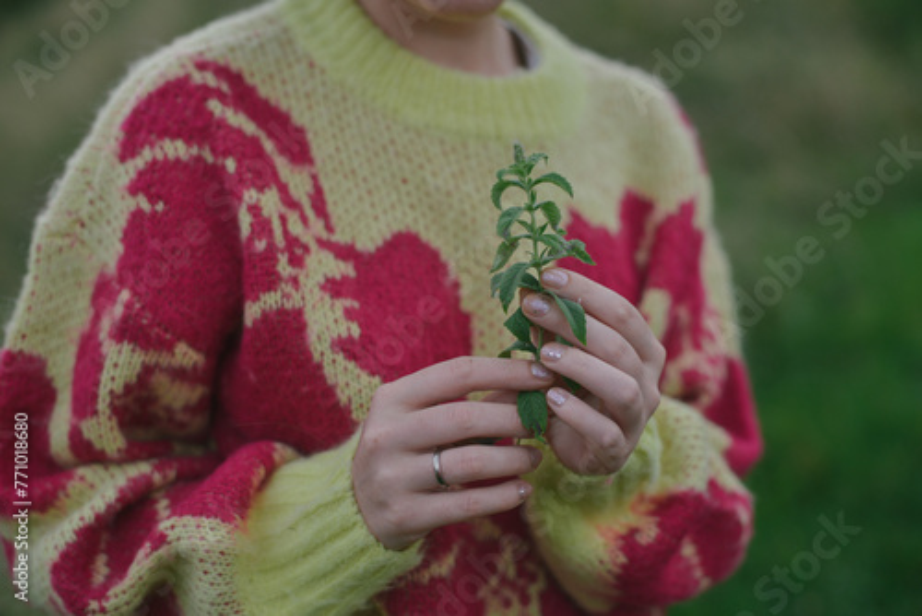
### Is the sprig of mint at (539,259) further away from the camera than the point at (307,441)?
no

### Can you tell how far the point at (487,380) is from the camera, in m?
0.738 m

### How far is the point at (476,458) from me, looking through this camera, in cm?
74.0 cm

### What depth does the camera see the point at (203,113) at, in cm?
82.5 cm

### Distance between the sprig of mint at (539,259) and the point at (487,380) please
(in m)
0.068 m

